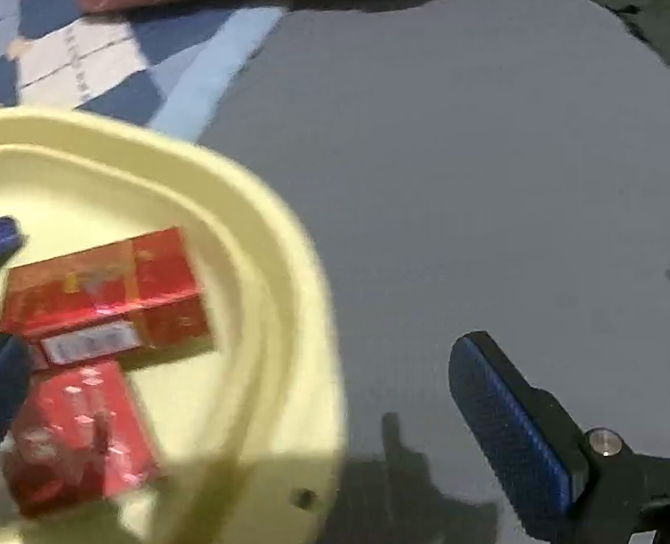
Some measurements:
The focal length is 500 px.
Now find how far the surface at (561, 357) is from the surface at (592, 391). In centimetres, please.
roughly 2.4 cm
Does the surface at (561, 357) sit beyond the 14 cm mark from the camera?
yes
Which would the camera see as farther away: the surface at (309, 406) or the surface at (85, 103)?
the surface at (85, 103)
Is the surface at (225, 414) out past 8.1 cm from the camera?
yes
